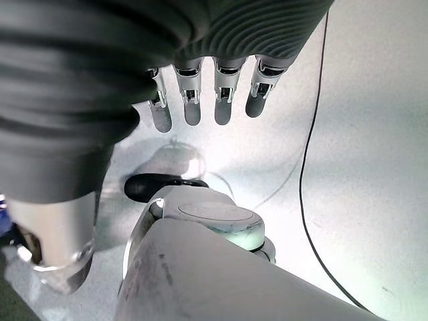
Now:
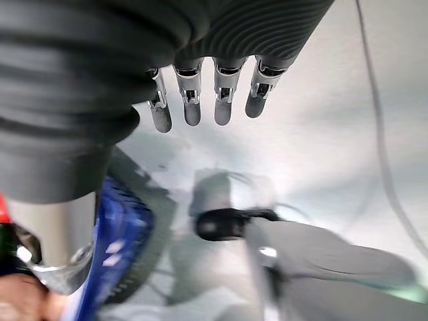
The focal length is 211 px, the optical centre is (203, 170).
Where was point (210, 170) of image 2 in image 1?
[154, 133]
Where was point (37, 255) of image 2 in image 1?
on the gripper
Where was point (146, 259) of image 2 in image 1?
hidden
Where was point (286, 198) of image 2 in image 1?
[222, 174]
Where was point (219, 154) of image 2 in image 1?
hidden
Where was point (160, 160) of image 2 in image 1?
hidden
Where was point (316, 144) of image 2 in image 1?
[259, 129]
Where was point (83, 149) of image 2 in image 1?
on the gripper
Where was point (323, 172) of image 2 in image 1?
[258, 157]
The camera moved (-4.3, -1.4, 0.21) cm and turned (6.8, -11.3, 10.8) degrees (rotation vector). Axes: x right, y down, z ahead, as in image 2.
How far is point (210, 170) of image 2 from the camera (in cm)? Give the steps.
In image 1: (154, 133)
Lens distortion: small
With the camera's turn undone = (154, 133) rotated by (-6.8, 11.3, -10.8) degrees = (193, 165)
Shift in x = 193 - 210 = -17 px
Pixels from centre = 193 - 203 = -10 px
Depth = (focal length · move right - pixels from centre · move ahead) / shift = (211 · (-4.3) - (-10) · 0.21) / (-17) = (-907.3 - (-2.1)) / (-17) = -905.2 / (-17) = 53.2 cm
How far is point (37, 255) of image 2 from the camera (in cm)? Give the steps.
In image 1: it moves with the camera, so can't triangulate
Depth by eye ≈ 6.6 cm
